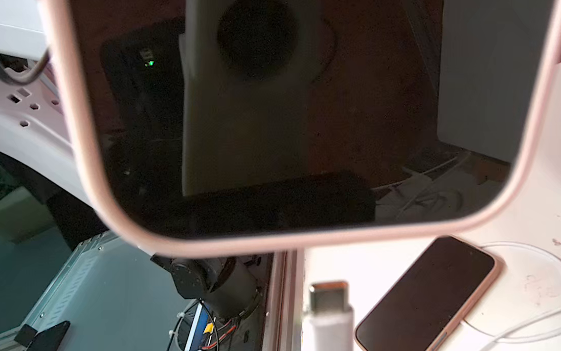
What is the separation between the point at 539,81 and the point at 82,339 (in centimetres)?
70.0

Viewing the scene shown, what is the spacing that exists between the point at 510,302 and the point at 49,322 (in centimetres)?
76.5

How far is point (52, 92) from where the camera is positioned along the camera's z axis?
35.2 centimetres

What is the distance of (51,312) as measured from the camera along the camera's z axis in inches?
28.15

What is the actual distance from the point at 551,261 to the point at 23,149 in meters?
0.48

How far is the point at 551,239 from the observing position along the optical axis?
0.30 m

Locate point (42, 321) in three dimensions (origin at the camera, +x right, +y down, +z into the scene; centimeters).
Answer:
(-44.8, 26.2, 71.3)

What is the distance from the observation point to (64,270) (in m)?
0.84

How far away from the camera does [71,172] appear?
333mm

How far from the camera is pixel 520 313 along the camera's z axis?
27.2 centimetres

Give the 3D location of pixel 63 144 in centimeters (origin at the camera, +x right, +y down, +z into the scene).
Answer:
(-18.9, -2.4, 33.5)

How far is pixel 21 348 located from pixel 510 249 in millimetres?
793

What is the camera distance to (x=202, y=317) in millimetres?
477

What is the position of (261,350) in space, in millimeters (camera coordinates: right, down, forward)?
(-20, 189, 396)

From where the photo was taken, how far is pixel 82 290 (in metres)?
0.72

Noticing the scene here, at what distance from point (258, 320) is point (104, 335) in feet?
0.98

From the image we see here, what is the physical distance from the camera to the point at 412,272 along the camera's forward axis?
346mm

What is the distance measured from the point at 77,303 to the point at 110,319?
0.450 feet
